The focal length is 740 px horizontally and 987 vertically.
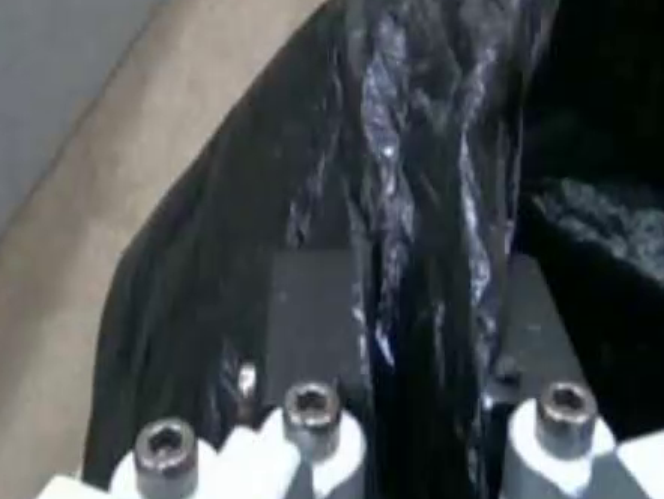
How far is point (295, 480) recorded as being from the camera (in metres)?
0.081

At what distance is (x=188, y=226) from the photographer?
163 mm

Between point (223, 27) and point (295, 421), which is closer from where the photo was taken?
point (295, 421)

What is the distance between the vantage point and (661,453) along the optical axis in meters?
0.080

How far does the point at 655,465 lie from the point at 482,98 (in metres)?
0.052

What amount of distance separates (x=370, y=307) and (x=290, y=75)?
5.0 cm

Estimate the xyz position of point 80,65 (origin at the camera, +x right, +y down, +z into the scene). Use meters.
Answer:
(-0.213, -0.117, 0.616)

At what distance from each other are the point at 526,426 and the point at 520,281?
0.089ft

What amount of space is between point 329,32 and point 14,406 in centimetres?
44.8

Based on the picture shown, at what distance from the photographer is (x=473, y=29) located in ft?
0.401

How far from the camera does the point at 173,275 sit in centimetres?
16.2

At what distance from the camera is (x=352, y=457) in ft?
0.297

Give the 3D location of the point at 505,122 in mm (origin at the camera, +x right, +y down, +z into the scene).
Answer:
(28, -15, 117)

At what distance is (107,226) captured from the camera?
593 mm

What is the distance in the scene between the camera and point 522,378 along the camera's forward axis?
0.098 meters

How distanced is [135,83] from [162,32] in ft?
0.196

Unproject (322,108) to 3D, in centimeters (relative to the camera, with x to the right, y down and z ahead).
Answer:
(-0.2, -1.9, 13.3)

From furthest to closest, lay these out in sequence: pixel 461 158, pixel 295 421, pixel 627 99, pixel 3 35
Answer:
1. pixel 3 35
2. pixel 627 99
3. pixel 461 158
4. pixel 295 421

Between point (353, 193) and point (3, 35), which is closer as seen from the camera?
point (353, 193)

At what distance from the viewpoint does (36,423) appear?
50.6 cm

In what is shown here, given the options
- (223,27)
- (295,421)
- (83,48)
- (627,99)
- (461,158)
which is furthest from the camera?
(223,27)

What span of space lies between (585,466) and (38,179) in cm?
58.6
